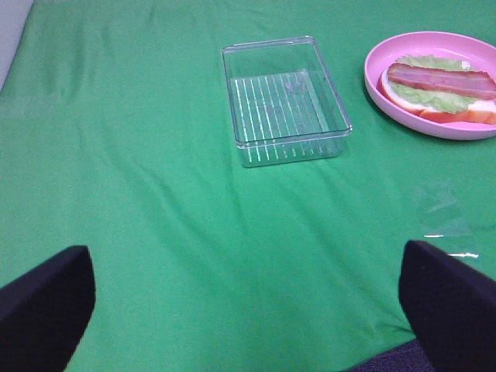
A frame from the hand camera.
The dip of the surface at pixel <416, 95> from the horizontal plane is 2°.
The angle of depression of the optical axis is 54°.
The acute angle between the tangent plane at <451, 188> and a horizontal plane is 0°.
